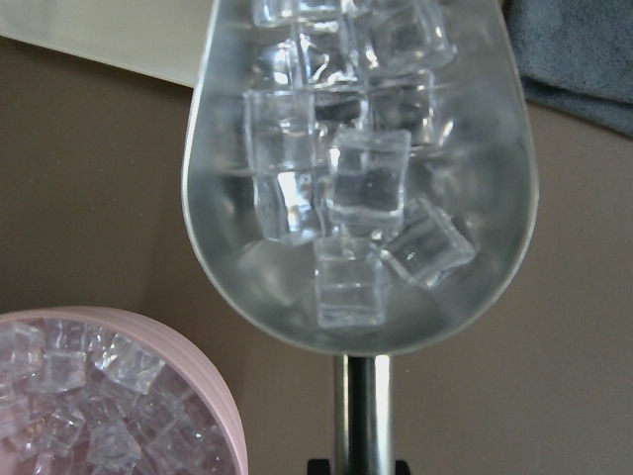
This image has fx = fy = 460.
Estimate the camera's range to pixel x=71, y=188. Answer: 33.2 centimetres
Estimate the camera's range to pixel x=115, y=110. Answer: 32.6 centimetres
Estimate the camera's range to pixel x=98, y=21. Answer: 31.8 centimetres
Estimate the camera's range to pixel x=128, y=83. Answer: 32.4 centimetres
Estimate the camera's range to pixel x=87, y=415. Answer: 28.0 centimetres
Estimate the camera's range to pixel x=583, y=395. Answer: 32.3 centimetres
